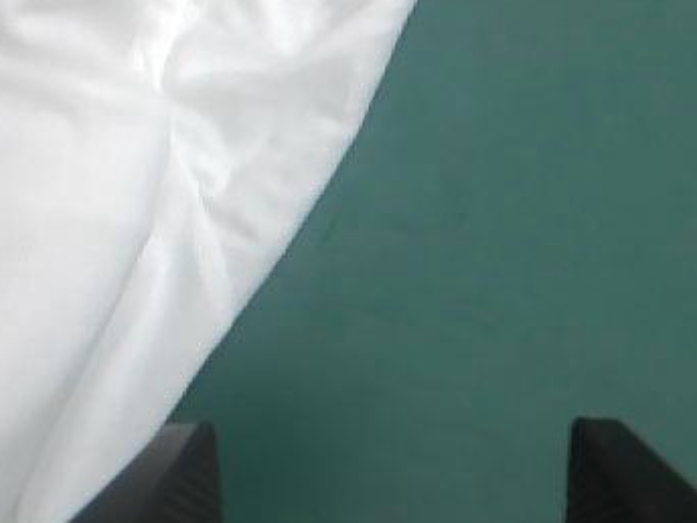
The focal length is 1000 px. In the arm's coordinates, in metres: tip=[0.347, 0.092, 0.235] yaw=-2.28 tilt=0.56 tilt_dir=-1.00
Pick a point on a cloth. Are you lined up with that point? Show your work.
Cloth: pixel (102, 23)
Spot straight below the gripper: (273, 442)
Error right in the image ≈ -0.051 m
Error up in the image ≈ 0.110 m
Image right, in the arm's axes = (cos(yaw), sin(yaw)) = (cos(-2.28), sin(-2.28)) = (-0.651, -0.759)
Image up, in the arm's axes = (-sin(yaw), cos(yaw)) = (0.759, -0.651)
Move = error right · image right + error up · image up = -0.051 · (-0.651, -0.759) + 0.110 · (0.759, -0.651) = (0.117, -0.033) m
New position = tip + move = (0.347, 0.092) + (0.117, -0.033) = (0.464, 0.059) m
Distance to move = √(0.117² + (-0.033)²) = 0.122 m
Lined up (within 0.02 m)? 0.122 ≥ 0.02, so no
